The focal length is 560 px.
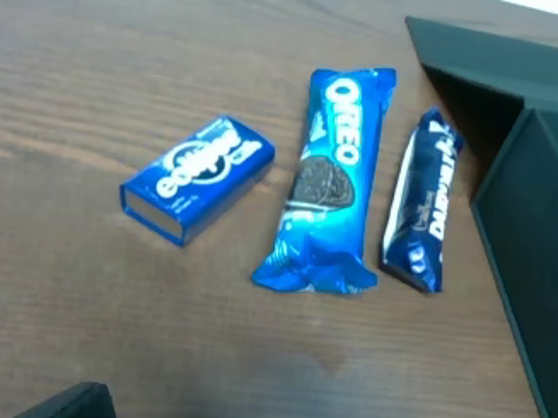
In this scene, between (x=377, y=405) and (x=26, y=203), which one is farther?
(x=26, y=203)

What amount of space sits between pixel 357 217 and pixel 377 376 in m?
0.075

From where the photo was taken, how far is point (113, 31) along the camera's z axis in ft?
1.330

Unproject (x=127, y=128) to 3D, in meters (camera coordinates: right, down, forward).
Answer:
(-0.085, -0.046, 0.338)

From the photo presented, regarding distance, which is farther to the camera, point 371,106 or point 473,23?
point 473,23

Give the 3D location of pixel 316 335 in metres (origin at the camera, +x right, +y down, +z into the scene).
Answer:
(0.019, 0.060, 0.261)

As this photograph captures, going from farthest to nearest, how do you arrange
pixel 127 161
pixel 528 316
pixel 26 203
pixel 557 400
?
pixel 127 161 > pixel 26 203 > pixel 528 316 > pixel 557 400

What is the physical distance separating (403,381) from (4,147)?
236 millimetres

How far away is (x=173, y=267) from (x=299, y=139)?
0.418ft

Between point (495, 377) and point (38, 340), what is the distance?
0.674 ft

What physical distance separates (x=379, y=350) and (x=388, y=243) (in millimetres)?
59

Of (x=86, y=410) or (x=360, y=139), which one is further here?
(x=360, y=139)

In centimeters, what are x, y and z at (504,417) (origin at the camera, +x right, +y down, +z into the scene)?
(10.5, 9.7, 24.4)

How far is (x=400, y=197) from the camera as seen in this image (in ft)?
1.048

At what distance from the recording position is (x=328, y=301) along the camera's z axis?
27.5 cm

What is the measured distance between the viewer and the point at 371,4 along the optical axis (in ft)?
1.686

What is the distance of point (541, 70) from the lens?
1.594 feet

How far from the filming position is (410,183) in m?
0.320

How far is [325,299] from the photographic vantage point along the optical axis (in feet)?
0.905

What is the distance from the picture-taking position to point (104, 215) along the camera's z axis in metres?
0.292

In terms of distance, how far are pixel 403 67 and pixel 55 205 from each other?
0.285m

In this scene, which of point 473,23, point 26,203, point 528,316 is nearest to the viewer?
point 528,316

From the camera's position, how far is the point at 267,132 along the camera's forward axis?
0.358 meters
